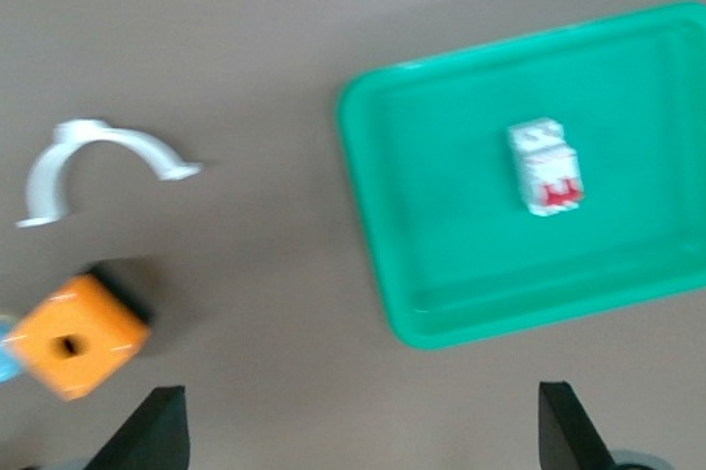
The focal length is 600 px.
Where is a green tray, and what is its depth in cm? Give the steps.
Position in the image: (368, 129)
Edge pixels: (522, 37), (585, 315)
Span in the image = sqrt((585 - 522)**2 + (315 - 37)**2) = 285 px
Actual span ~ 26.5 cm
Distance from the camera = focal length * actual span / span in the image = 600 * 26.5 / 285 = 55.8 cm
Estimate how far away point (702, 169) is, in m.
0.552
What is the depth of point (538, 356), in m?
0.601
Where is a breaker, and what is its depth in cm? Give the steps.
Position in the image: (546, 167)
Edge pixels: (537, 122), (557, 212)
Span in the image = sqrt((557 - 537)**2 + (212 - 122)**2) = 92 px
Actual span ~ 7.8 cm
Distance from the camera = focal length * actual span / span in the image = 600 * 7.8 / 92 = 50.9 cm
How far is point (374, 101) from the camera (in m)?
0.518
